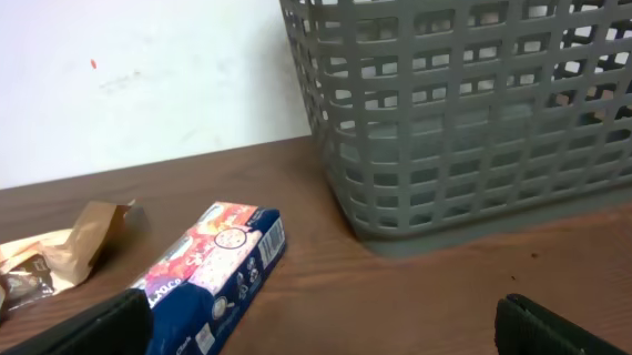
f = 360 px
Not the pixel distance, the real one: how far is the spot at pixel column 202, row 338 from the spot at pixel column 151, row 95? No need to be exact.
roughly 43 centimetres

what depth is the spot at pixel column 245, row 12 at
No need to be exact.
roughly 53 centimetres

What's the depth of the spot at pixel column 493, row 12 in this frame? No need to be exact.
roughly 23 centimetres

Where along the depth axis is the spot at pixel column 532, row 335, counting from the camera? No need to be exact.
roughly 8 centimetres

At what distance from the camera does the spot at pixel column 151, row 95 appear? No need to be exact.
roughly 57 centimetres

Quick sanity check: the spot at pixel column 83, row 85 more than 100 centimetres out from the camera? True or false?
false

